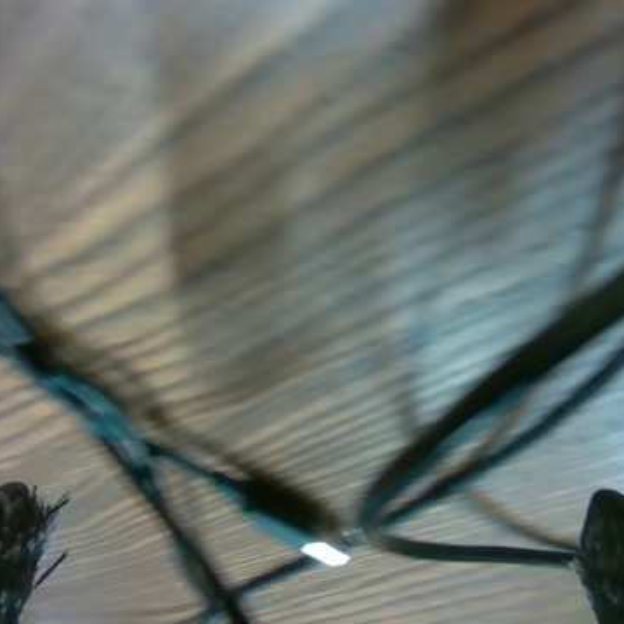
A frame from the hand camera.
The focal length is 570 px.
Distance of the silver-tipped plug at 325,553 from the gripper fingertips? 0.118 meters
